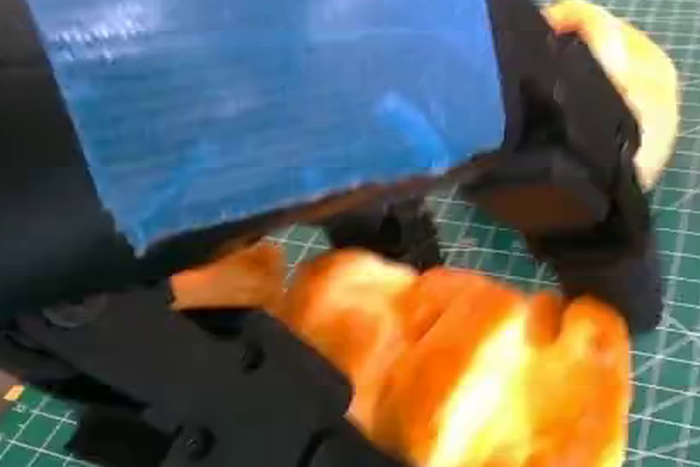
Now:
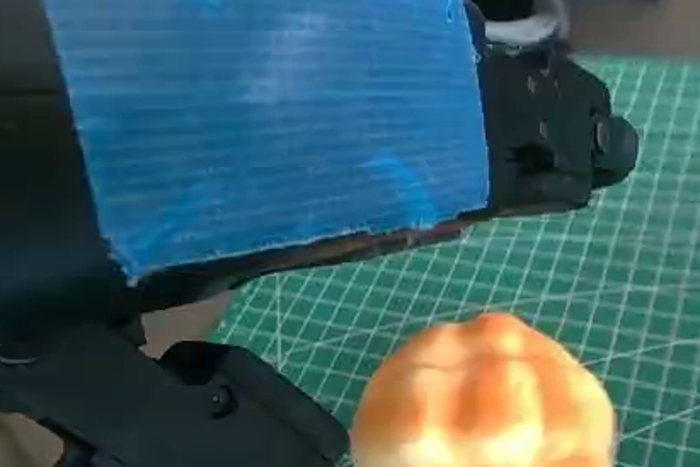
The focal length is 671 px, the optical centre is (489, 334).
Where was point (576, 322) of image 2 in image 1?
hidden
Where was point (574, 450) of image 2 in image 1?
[651, 80]
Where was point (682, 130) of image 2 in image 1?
out of view
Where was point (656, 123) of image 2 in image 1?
out of view
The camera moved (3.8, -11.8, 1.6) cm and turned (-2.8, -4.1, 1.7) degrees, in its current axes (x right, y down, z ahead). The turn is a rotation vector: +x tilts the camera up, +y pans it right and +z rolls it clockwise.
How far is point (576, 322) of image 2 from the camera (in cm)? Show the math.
Match in image 1: hidden, so can't triangulate
Depth ≈ 24.4 cm
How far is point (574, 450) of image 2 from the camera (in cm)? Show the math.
Match in image 1: (651, 80)
Lens distortion: small
Without the rotation = (651, 80) rotated by (2.8, 4.1, -1.7) degrees = (698, 31)
Parallax in y = 31 − 450 = -419 px
Pixels from centre = 31 − 334 = -303 px
Depth = (focal length × move down − pixels from centre × move ahead) / parallax = (671 × (-11.8) − (-303) × 1.6) / (-419) = (-7917.8 − (-484.8)) / (-419) = -7433 / (-419) = 17.7 cm
